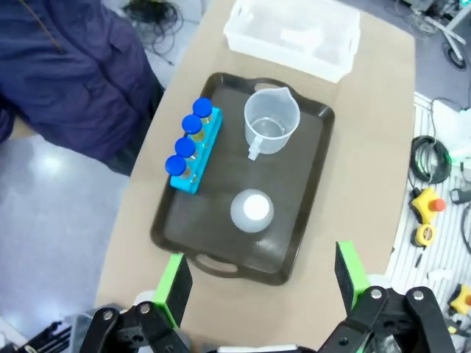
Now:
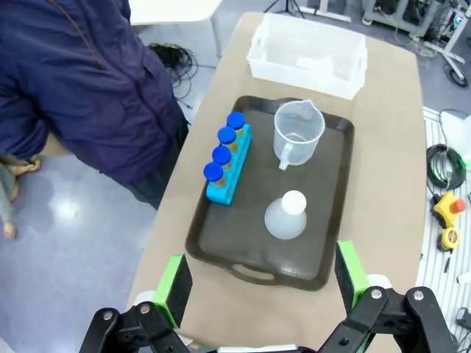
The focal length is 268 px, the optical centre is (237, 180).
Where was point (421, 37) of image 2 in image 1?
[423, 12]
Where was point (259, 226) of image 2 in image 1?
[225, 217]
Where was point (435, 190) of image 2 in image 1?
[416, 182]
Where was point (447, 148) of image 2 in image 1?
[434, 141]
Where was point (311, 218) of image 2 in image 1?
[279, 212]
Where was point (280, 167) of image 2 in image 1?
[250, 157]
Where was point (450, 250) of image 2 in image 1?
[424, 246]
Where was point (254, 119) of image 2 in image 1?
[226, 100]
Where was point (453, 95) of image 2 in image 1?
[449, 75]
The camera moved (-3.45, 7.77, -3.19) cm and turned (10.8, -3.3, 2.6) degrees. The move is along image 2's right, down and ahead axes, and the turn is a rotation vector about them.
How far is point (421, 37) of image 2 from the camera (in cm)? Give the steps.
In image 1: (423, 12)
Lens distortion: too large to triangulate
Depth ≈ 187.1 cm
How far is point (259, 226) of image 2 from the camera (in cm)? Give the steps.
In image 1: (225, 217)
Lens distortion: small
With the camera's turn undone = (225, 217) rotated by (-10.8, 3.3, -2.6) degrees = (243, 271)
Shift in y = 271 - 226 = 45 px
Pixels from centre = 271 - 180 = 91 px
Depth = (focal length * move down - pixels from centre * move ahead) / shift = (268 * 7.77 - 91 * (-3.19)) / 45 = (2082.36 - (-290.29)) / 45 = 2372.65 / 45 = 52.7 cm
